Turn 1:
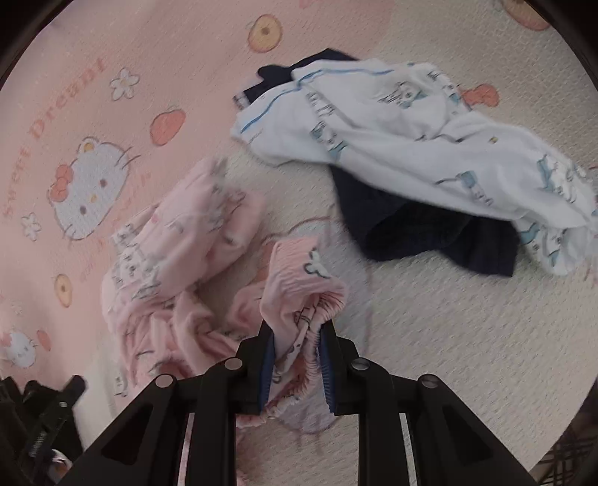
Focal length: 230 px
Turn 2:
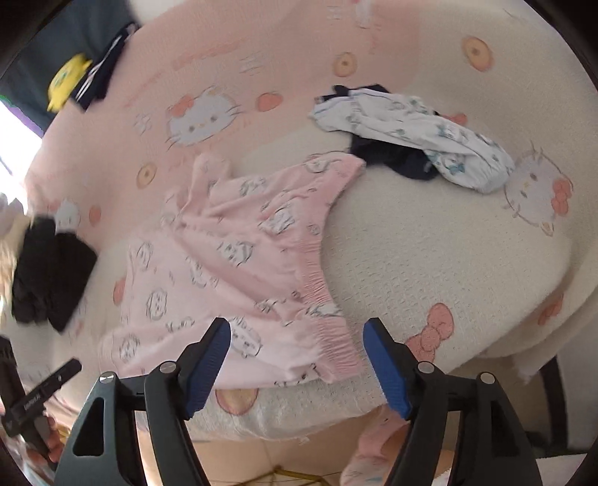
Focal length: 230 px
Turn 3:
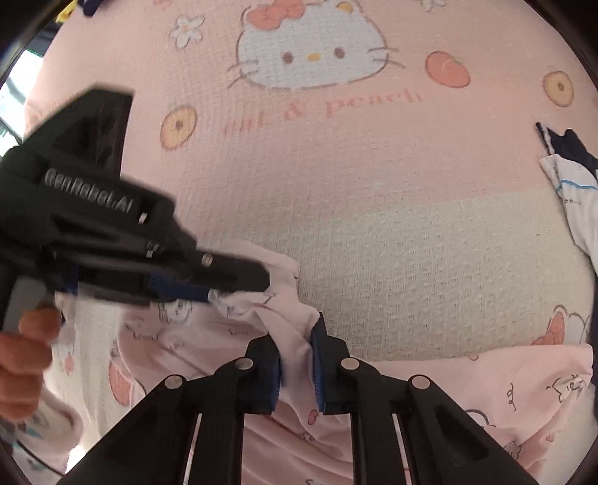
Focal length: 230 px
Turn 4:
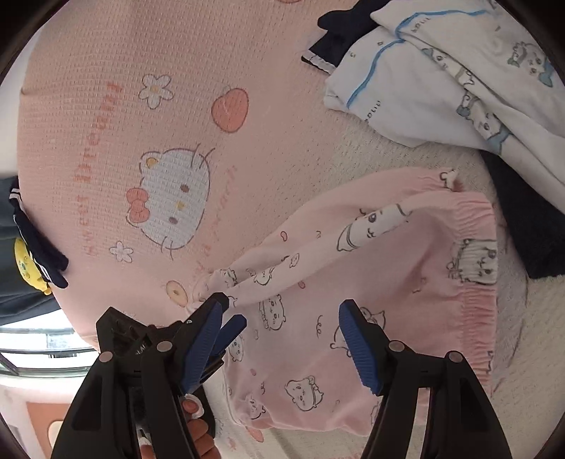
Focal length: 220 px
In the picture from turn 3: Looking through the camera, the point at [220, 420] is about 49 millimetres away.
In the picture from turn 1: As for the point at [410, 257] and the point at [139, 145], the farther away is the point at [139, 145].
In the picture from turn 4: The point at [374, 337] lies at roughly 83 millimetres from the camera.
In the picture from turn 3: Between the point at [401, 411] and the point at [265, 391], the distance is 49 millimetres.
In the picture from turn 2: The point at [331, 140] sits 320 millimetres from the camera.
